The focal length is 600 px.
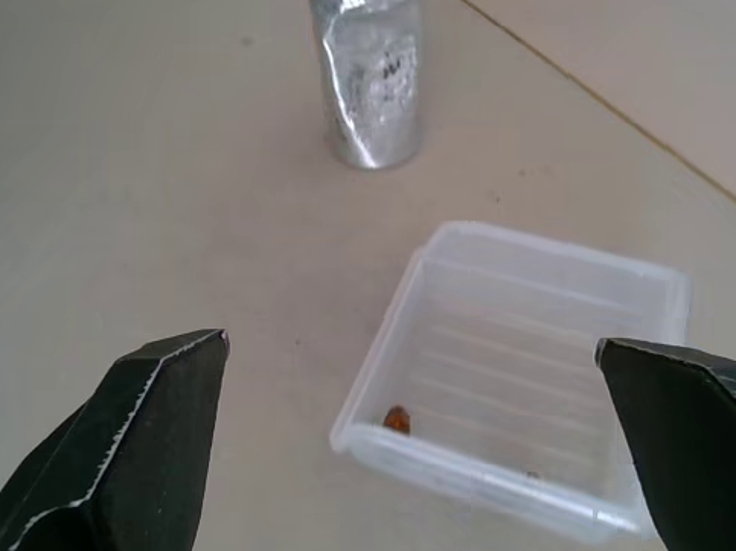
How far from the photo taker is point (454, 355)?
0.830 ft

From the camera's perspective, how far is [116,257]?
0.301 meters

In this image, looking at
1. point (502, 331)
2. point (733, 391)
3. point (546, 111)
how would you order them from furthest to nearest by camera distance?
point (546, 111) → point (502, 331) → point (733, 391)

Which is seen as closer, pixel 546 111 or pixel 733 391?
pixel 733 391

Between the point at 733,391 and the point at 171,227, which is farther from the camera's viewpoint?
the point at 171,227

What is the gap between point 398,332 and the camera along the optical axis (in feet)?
0.838

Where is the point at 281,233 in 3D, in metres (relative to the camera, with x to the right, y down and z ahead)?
(-0.044, -0.021, 0.308)

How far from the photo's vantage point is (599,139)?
0.341 m

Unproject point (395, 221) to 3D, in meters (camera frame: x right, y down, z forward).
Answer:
(0.014, -0.027, 0.309)

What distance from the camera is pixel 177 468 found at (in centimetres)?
7.6

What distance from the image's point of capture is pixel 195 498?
8.3 centimetres

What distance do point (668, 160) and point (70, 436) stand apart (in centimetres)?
33.7

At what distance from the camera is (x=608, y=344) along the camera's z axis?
0.101m

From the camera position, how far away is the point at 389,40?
0.280 m

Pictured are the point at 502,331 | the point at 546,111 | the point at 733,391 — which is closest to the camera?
the point at 733,391

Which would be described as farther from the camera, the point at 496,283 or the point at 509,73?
the point at 509,73

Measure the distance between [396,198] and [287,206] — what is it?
0.191ft

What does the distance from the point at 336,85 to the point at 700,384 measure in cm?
25.4

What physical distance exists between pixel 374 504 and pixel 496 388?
67 mm

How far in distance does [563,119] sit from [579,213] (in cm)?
8.0

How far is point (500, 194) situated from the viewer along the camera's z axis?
31.6 centimetres

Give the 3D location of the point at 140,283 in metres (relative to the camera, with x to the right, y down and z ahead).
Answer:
(-0.109, 0.004, 0.289)
